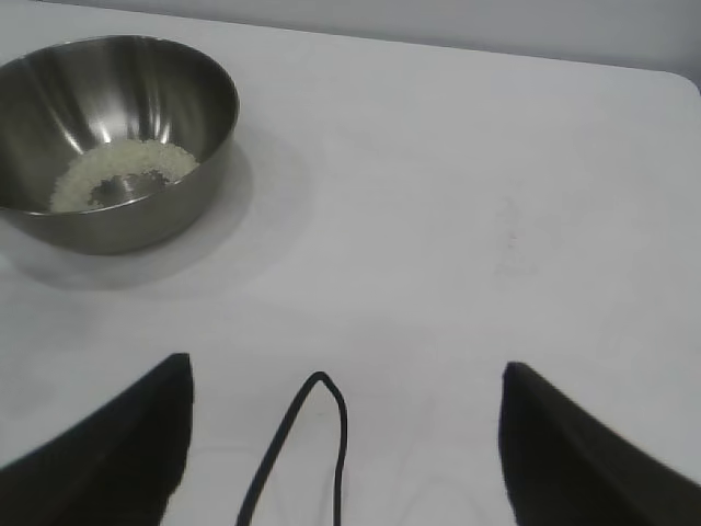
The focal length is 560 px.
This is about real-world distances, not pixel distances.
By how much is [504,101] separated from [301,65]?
22.8 cm

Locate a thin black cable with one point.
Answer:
(343,438)

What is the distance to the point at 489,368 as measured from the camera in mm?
370

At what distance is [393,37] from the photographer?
2.379 feet

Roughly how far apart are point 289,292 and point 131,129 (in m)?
0.214

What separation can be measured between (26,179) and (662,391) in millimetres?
475

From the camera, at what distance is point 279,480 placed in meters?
0.319

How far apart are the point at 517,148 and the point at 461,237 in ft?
0.457

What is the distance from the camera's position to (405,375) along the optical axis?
1.200 feet

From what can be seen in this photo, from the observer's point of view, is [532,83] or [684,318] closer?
[684,318]

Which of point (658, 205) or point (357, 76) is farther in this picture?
point (357, 76)

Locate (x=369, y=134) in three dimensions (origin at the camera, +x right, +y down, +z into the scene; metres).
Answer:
(0.015, -0.114, 0.549)

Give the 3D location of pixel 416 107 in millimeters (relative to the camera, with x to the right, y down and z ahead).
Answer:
(65, -148, 584)

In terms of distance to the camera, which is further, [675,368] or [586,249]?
[586,249]

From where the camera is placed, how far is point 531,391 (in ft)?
0.348

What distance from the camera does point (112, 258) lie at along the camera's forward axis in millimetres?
428

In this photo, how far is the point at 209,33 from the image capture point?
2.253 feet

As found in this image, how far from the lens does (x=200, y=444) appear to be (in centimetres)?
33.2
